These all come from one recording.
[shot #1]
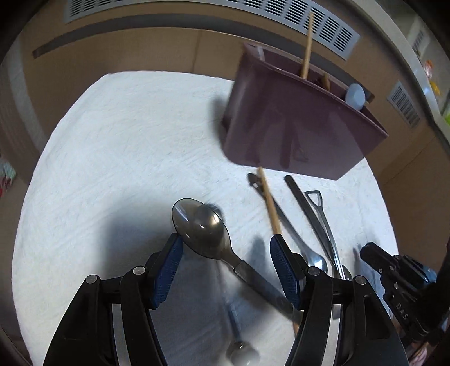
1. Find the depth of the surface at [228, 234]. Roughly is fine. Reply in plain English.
The surface at [228, 234] sits 0.13 m from the camera.
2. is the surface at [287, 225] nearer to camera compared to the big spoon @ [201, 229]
No.
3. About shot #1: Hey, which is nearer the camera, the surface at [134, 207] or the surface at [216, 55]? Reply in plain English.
Comparing the surface at [134, 207] and the surface at [216, 55], the smaller distance from the camera belongs to the surface at [134, 207].
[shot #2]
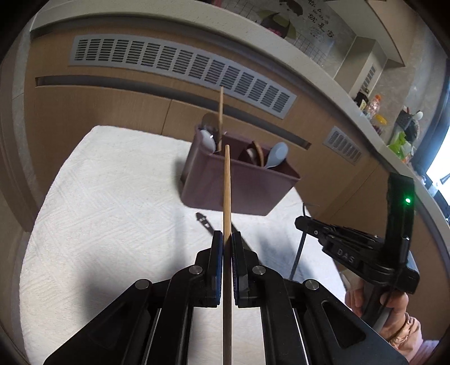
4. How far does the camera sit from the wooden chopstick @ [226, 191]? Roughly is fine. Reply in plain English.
The camera sees the wooden chopstick @ [226, 191] at a depth of 0.14 m.
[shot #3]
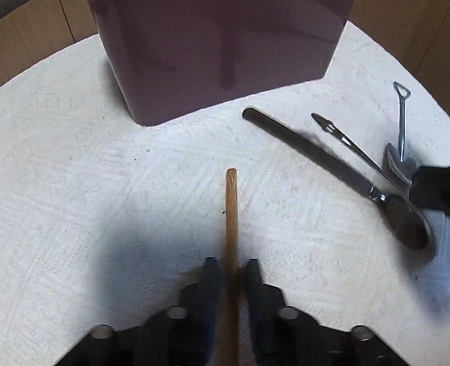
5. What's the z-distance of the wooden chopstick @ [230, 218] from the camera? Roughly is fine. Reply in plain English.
The estimated depth of the wooden chopstick @ [230, 218] from the camera is 0.14 m.
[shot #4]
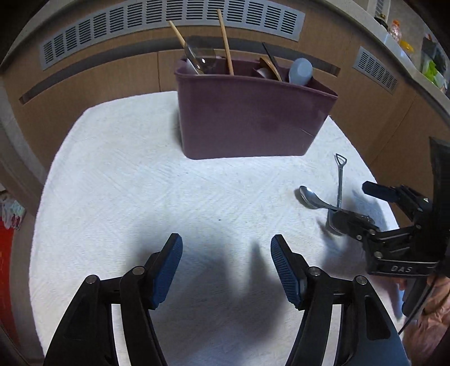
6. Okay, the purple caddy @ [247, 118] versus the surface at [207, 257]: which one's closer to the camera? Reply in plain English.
Between the purple caddy @ [247, 118] and the surface at [207, 257], the one more in the foreground is the surface at [207, 257].
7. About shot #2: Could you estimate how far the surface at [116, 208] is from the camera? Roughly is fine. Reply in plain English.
The camera's distance to the surface at [116, 208] comes out to 0.21 m.
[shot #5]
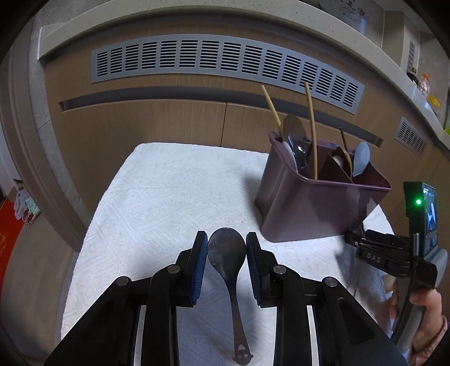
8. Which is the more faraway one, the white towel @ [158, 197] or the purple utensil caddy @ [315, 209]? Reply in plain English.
Between the white towel @ [158, 197] and the purple utensil caddy @ [315, 209], the object deeper in the scene is the white towel.
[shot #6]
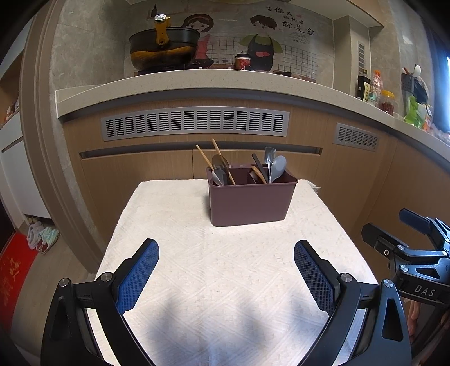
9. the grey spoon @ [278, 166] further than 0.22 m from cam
Yes.
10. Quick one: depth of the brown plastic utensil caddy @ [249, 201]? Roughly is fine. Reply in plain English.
Measured from the camera, the brown plastic utensil caddy @ [249, 201] is 0.34 m away.
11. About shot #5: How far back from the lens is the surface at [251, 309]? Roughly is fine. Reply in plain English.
Relative to the camera, the surface at [251, 309] sits at a depth of 0.14 m.
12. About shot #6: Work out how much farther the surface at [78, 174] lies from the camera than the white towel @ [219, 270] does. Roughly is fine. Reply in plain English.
The surface at [78, 174] is more remote from the camera than the white towel @ [219, 270] by 0.21 m.
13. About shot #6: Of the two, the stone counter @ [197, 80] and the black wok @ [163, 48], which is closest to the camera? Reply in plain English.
Of the stone counter @ [197, 80] and the black wok @ [163, 48], the lower depth value goes to the stone counter.
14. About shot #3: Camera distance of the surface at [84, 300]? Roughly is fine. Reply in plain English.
The estimated depth of the surface at [84, 300] from the camera is 0.11 m.
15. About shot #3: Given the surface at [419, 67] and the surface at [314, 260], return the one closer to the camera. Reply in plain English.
Between the surface at [419, 67] and the surface at [314, 260], the lens is nearest to the surface at [314, 260].
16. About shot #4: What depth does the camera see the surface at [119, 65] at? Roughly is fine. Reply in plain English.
Measured from the camera, the surface at [119, 65] is 0.23 m away.
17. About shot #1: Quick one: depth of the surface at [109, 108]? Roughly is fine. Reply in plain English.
The estimated depth of the surface at [109, 108] from the camera is 0.17 m.
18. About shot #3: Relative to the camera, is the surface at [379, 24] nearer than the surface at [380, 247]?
No.
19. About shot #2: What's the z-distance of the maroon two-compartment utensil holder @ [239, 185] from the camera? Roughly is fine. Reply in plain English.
In camera coordinates, the maroon two-compartment utensil holder @ [239, 185] has a depth of 0.26 m.
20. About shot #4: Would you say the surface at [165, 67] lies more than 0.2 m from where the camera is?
Yes.
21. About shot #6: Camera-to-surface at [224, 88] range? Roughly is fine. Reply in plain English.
The camera depth at the surface at [224, 88] is 0.39 m.
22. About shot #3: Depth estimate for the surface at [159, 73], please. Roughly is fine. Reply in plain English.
The range from the camera to the surface at [159, 73] is 0.13 m.
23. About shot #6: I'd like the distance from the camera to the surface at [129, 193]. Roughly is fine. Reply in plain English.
From the lens, the surface at [129, 193] is about 0.56 m away.
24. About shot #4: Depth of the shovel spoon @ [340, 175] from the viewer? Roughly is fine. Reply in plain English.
The image puts the shovel spoon @ [340, 175] at a depth of 0.22 m.
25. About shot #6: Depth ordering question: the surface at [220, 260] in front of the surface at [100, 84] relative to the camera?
Yes.
